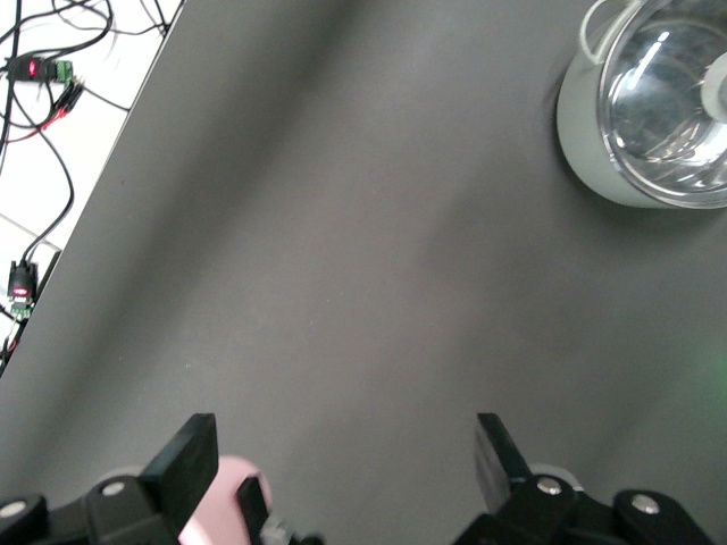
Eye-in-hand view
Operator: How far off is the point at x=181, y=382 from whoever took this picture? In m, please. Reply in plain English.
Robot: As far as I can tell, the point at x=181, y=382 is 0.685 m from the camera.
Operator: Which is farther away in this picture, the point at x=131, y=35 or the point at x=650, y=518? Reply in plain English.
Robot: Checking the point at x=131, y=35 against the point at x=650, y=518, the farther from the camera turns out to be the point at x=131, y=35.
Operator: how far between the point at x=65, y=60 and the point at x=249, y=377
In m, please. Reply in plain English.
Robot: The straight-line distance between the point at x=65, y=60 and the point at x=249, y=377 is 0.515 m.
